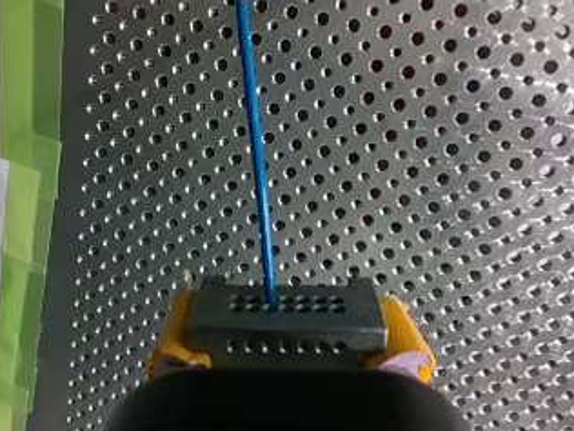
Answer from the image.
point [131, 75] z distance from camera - 38.4 cm.
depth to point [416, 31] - 34.0 cm.
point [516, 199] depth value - 35.9 cm.
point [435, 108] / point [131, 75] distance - 20.7 cm.
